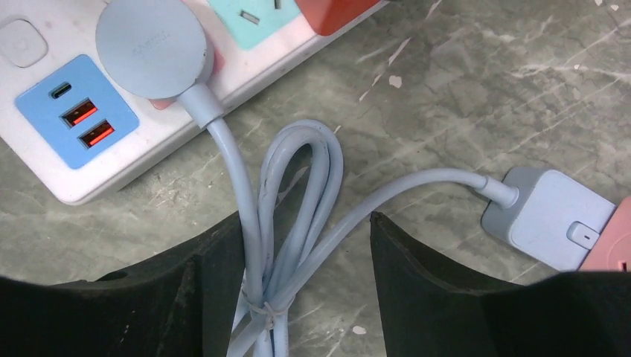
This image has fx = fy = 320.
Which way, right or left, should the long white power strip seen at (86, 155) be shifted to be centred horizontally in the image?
Right.
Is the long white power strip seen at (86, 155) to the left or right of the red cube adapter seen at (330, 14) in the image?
Left.
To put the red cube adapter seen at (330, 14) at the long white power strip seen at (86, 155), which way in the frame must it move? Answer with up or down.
Down.
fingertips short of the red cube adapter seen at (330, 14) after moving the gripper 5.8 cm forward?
No.
